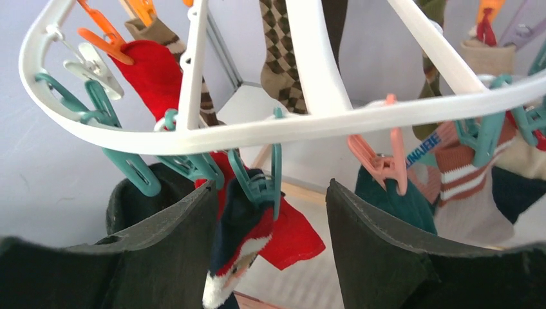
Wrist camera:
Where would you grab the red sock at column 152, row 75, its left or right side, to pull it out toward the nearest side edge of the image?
left
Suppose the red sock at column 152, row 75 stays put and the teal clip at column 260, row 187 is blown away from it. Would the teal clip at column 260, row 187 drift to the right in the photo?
yes
